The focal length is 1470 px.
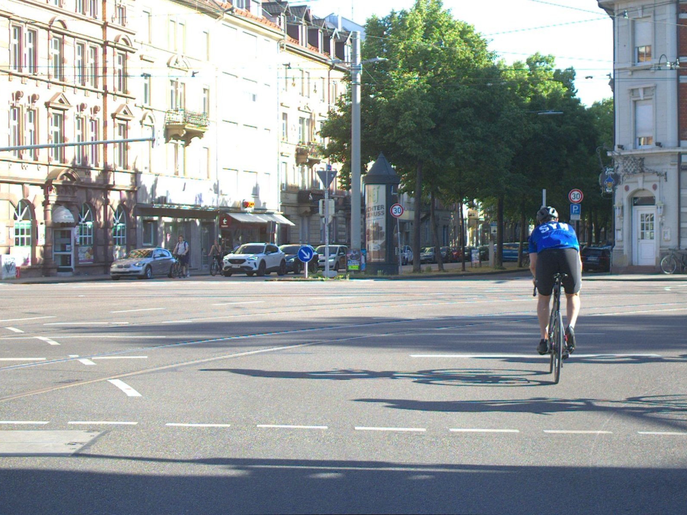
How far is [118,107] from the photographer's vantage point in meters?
73.6

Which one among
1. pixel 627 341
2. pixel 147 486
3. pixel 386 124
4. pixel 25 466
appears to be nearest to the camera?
pixel 147 486

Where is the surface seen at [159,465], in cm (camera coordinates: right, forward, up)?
(-114, 910, -128)

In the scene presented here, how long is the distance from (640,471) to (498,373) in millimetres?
6002

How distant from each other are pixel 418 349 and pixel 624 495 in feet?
30.7

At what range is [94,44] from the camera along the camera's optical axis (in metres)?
71.5

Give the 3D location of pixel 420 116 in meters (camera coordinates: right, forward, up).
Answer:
(3.45, 66.14, 6.30)

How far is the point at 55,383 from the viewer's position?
13.8 meters

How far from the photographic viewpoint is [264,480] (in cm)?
867

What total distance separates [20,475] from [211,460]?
4.34ft

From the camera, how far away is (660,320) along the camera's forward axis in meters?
23.3

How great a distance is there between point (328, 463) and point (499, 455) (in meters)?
1.24

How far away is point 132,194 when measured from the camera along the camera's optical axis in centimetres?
7471

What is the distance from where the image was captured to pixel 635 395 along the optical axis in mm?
13451

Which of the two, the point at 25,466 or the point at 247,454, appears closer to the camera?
the point at 25,466

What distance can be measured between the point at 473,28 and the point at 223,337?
5277cm

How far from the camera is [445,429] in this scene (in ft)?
36.3

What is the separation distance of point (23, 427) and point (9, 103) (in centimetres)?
5433

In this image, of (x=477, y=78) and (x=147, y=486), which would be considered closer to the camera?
(x=147, y=486)

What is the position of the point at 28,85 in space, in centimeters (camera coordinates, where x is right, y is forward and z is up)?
(-1393, 6509, 754)

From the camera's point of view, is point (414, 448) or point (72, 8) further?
point (72, 8)

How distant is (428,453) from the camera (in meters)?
9.91

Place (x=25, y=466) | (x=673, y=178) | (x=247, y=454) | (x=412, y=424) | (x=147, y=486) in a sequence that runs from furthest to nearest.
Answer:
(x=673, y=178)
(x=412, y=424)
(x=247, y=454)
(x=25, y=466)
(x=147, y=486)
